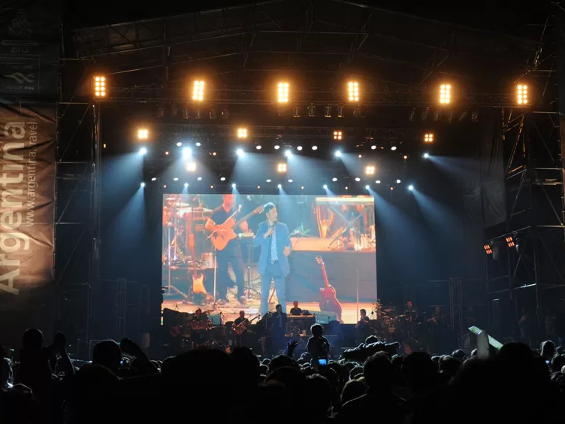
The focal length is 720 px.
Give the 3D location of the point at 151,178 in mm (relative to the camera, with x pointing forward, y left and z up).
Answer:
(23670, 4310, 1099)

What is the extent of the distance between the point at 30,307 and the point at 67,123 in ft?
15.8

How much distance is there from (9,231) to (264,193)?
12079 mm

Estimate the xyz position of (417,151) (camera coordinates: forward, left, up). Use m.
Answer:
(23.83, -4.47, 2.00)

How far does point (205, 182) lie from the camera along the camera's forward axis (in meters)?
24.8

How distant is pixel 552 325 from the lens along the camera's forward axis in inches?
633

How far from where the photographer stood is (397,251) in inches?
1006

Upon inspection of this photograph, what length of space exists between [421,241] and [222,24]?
12.2m

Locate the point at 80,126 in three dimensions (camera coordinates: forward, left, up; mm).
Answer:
(16827, 4730, 1992)

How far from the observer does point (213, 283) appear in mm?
23273

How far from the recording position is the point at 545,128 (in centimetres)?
1751

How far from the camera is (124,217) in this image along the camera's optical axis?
22.7 metres

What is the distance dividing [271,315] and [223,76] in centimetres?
727

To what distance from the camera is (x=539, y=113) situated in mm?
16669

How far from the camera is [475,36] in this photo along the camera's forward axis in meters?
16.6

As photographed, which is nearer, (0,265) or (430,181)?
(0,265)

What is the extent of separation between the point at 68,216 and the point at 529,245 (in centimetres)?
1144

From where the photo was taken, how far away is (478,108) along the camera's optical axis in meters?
18.8

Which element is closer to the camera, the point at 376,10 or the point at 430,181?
the point at 376,10

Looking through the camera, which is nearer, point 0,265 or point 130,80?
point 0,265

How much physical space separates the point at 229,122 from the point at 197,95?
395 centimetres

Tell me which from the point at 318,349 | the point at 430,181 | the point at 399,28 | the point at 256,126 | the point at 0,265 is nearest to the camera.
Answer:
the point at 318,349

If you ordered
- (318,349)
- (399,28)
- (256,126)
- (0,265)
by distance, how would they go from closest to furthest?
(318,349) < (0,265) < (399,28) < (256,126)
